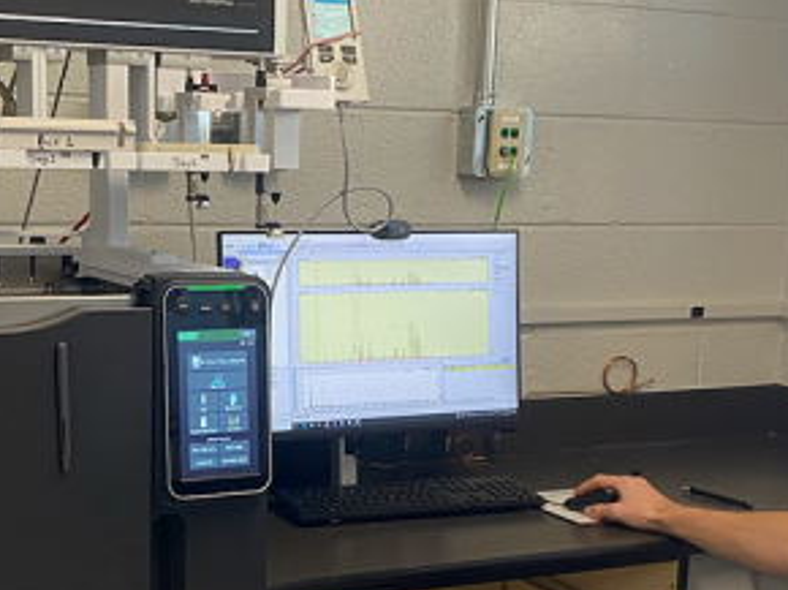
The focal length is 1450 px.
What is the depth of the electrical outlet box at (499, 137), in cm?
256.1
